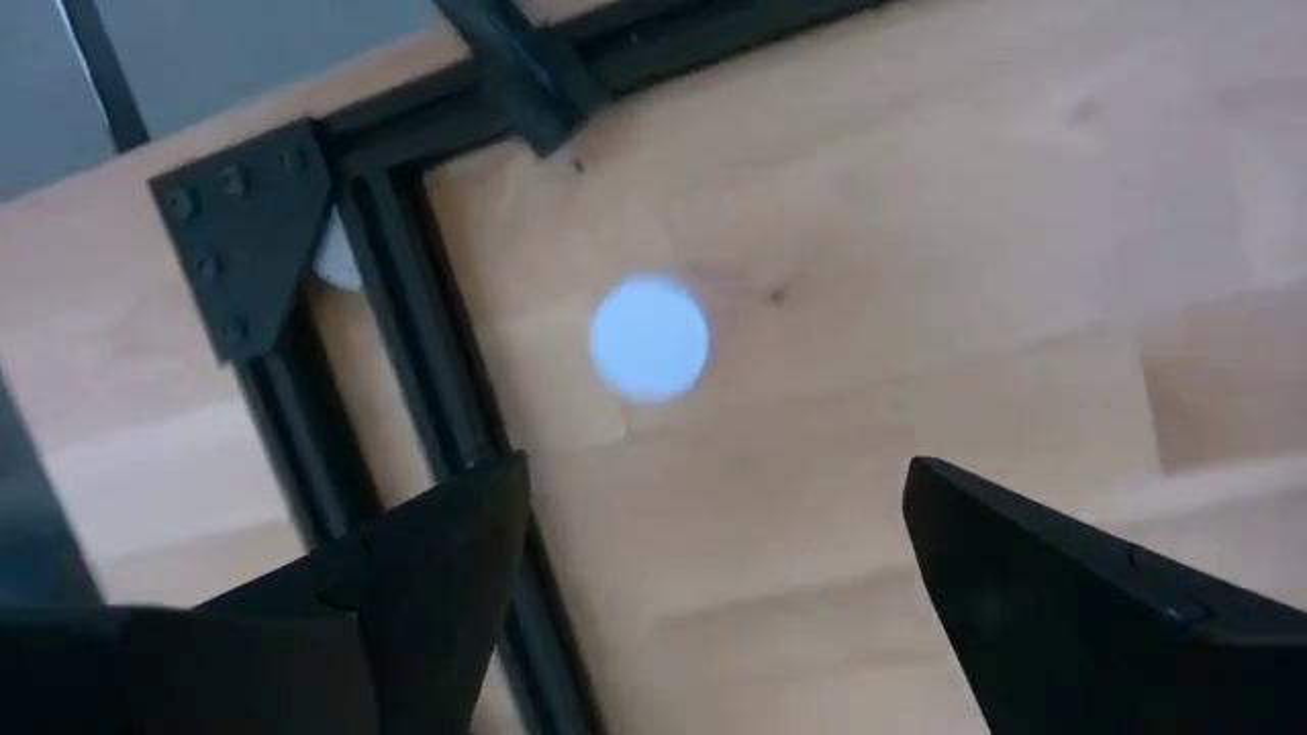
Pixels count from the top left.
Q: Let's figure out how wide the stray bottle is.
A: Close to 2.6 cm.
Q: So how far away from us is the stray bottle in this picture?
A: Somewhere near 14.0 cm.
